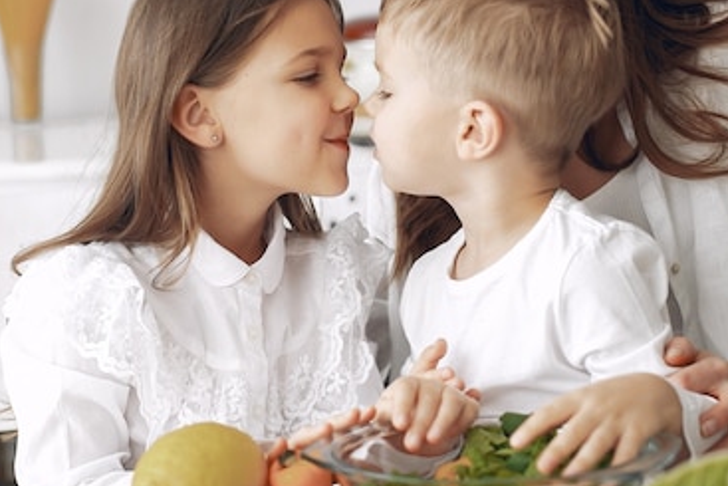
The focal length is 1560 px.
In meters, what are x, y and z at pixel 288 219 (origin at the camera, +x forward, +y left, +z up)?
(1.65, 0.08, 0.03)

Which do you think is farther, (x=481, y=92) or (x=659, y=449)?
(x=481, y=92)

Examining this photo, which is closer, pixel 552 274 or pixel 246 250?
pixel 552 274

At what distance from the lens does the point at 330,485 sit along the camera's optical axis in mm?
973

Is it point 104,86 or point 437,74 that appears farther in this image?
point 104,86

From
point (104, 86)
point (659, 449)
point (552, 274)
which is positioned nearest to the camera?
point (659, 449)

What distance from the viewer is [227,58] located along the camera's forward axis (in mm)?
1446

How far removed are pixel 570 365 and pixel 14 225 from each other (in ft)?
2.07

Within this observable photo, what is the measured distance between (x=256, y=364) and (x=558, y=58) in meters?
0.42

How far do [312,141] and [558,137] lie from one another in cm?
24

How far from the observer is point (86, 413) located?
4.32 ft

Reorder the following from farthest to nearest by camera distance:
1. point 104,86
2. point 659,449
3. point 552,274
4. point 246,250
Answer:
point 104,86 > point 246,250 > point 552,274 > point 659,449

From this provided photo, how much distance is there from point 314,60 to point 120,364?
13.6 inches

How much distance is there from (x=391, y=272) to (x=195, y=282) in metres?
0.22

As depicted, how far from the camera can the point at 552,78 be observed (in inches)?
51.1

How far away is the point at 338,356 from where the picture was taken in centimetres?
149

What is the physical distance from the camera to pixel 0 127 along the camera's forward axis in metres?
2.84

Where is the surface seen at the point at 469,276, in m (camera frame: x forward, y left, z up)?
(1.38, -0.09, -0.03)

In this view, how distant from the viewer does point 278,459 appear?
1022 millimetres

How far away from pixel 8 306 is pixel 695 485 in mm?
894

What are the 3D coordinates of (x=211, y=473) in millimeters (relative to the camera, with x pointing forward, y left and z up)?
(942, 92, -139)

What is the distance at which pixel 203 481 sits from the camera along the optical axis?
0.94 m

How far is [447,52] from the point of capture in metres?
1.31
